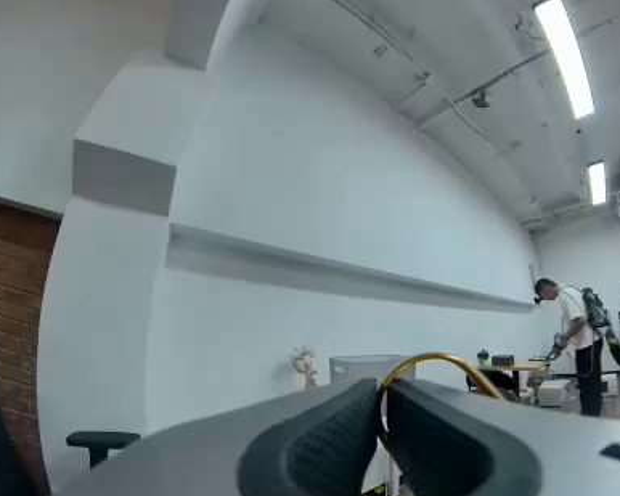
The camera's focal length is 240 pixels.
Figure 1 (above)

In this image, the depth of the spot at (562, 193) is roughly 2.67 m.
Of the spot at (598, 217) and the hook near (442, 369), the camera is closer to the hook near (442, 369).
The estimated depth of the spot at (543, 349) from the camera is 2.96 m.
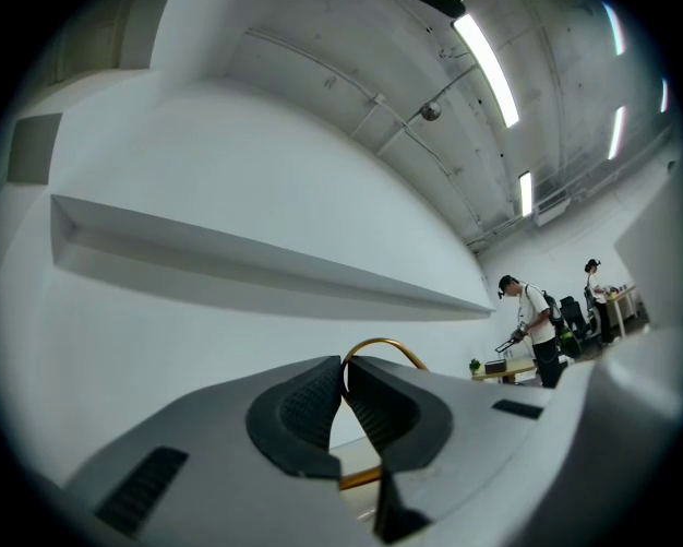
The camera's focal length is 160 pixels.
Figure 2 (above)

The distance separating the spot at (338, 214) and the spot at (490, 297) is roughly 4.50 m.
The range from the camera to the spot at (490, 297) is 3.18 m.
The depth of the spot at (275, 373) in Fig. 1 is 1.12 m.
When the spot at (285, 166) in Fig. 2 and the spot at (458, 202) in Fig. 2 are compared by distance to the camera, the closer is the spot at (285, 166) in Fig. 2.
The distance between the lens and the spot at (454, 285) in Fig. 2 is 1.30 m.
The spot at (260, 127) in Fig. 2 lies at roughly 0.62 m from the camera.
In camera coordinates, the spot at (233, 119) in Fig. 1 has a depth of 1.20 m.
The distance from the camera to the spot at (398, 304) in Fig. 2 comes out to 0.94 m.
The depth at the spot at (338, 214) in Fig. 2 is 0.67 m.
